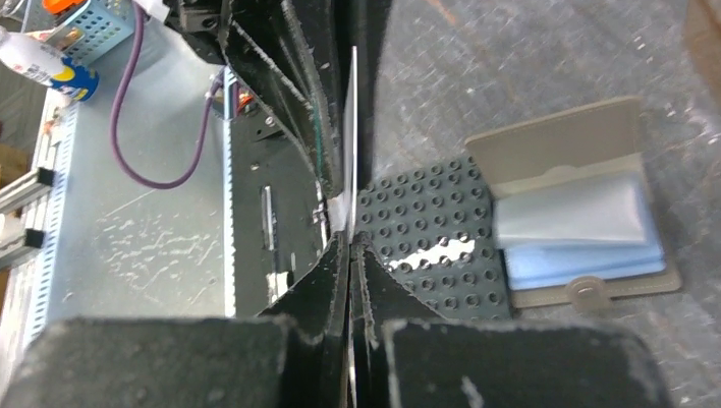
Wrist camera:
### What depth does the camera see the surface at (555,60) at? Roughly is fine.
Maybe 36 centimeters.

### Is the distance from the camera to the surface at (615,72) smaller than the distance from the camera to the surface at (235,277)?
yes

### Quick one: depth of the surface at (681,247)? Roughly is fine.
The depth is 29 centimeters.

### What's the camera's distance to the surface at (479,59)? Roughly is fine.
The camera is 40 centimeters from the surface at (479,59).

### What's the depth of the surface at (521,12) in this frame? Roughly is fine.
About 39 centimeters from the camera.

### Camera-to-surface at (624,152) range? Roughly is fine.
30 centimeters, roughly.

